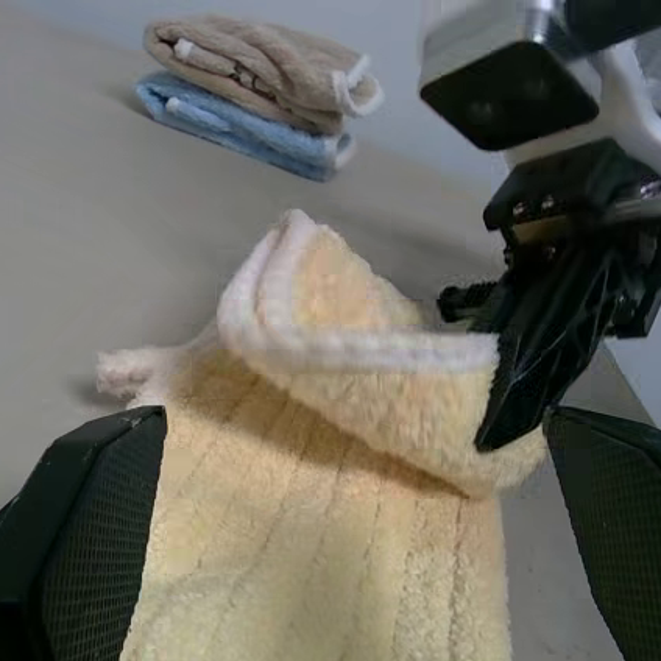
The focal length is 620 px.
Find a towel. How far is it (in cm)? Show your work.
Location: (300, 78)
Edges: (145, 30), (378, 104)
Apparent size = √((378 - 145)² + (104 - 30)²) = 244 px
Actual size ≈ 17.6 cm
Depth = focal length · actual size / apparent size = 620 · 17.6 / 244 = 44.7 cm
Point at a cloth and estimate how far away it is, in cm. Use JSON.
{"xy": [320, 607], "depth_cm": 14.2}
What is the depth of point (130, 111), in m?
0.490
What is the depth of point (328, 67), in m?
0.436
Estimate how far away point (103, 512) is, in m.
0.075
